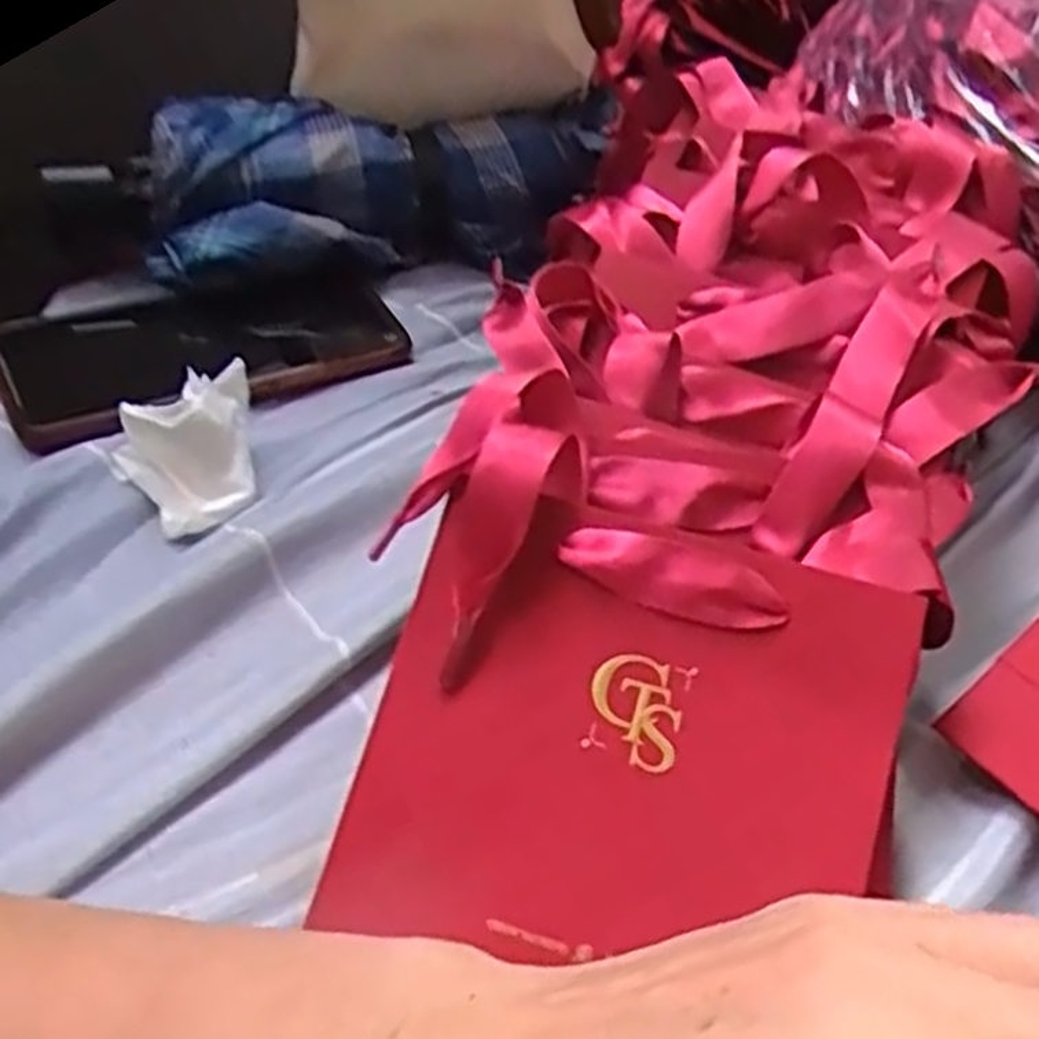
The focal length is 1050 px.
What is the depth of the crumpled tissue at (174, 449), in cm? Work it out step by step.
Endpoints: (189, 369), (189, 536)
True size ≈ 6.1 cm
Size in the image = 536 − 369 = 167 px
Distance = focal length × true size ÷ size in the image = 1050 × 6.1 ÷ 167 = 38.4 cm
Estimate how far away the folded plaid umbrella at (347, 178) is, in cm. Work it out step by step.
Endpoints: (137, 192), (591, 181)
True size ≈ 22.1 cm
Size in the image = √((591 − 137)² + (192 − 181)²) = 454 px
Distance = focal length × true size ÷ size in the image = 1050 × 22.1 ÷ 454 = 51.1 cm
